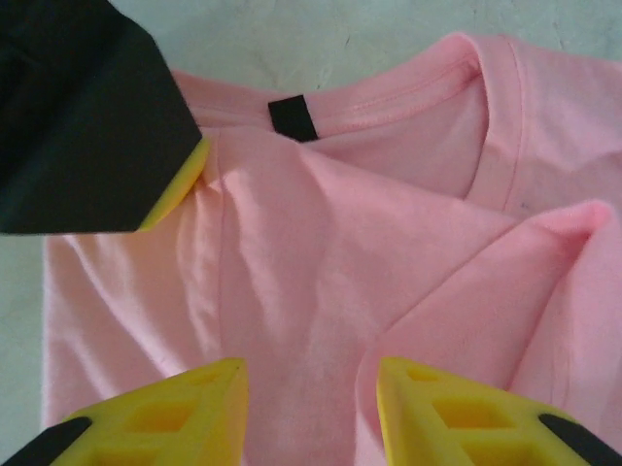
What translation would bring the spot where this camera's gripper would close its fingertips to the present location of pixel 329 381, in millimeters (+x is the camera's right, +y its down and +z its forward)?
(7, 19, 47)

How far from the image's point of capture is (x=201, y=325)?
14.4 centimetres

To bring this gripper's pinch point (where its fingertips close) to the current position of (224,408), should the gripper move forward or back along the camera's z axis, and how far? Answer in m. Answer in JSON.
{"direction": "back", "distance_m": 0.020}

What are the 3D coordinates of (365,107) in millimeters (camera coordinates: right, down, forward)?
(26, -55, 166)

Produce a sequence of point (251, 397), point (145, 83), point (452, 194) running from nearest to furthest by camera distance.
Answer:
1. point (145, 83)
2. point (251, 397)
3. point (452, 194)

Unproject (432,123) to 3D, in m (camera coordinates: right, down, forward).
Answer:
(0.055, -0.048, 0.165)

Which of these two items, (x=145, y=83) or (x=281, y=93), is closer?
(x=145, y=83)

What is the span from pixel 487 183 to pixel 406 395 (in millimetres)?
117

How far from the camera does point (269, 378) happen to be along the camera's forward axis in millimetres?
140

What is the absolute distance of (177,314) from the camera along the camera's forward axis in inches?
5.70

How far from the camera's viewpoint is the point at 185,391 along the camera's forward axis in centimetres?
7.3

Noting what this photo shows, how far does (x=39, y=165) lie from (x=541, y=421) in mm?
106

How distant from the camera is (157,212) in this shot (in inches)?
4.86

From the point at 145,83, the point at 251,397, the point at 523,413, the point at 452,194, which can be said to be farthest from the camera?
the point at 452,194

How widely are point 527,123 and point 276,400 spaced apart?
155mm

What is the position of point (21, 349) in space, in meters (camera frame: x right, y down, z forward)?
(-0.105, 0.043, 0.140)

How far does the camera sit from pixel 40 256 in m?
0.148

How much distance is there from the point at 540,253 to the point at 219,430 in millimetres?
141

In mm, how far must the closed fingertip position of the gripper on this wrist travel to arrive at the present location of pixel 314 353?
51

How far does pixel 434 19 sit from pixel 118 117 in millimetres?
155

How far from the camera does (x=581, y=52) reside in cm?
17.4

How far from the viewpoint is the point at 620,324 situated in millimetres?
147

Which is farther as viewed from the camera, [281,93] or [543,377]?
[281,93]

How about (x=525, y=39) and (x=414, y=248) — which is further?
(x=525, y=39)

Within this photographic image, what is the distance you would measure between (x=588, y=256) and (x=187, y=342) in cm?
16.1

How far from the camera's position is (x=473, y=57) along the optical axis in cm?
17.3

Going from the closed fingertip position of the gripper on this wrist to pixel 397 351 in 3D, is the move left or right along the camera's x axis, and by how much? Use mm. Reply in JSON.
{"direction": "right", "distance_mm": 32}
